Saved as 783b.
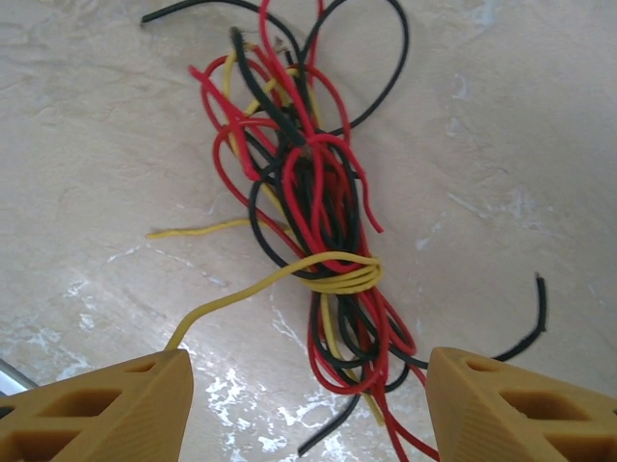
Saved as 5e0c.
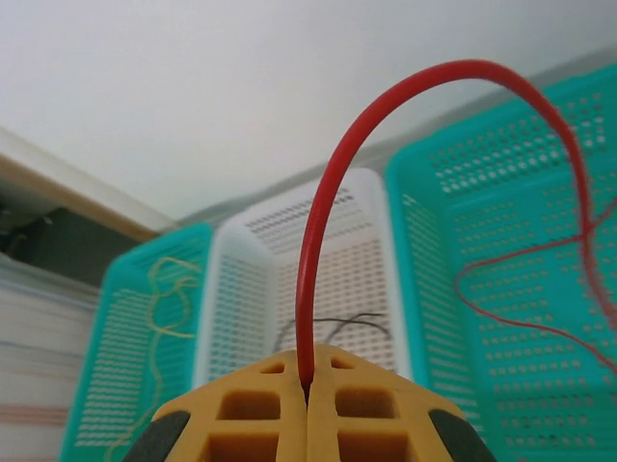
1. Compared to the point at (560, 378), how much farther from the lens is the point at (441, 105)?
0.12 metres
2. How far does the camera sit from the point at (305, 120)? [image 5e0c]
0.50 metres
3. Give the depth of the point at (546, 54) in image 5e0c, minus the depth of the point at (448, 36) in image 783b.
0.19 metres
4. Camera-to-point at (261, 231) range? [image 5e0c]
0.56 metres
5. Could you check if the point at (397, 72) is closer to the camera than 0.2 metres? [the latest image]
no
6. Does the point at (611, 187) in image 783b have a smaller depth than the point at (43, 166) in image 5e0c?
yes
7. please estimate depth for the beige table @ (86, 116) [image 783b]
0.20 metres
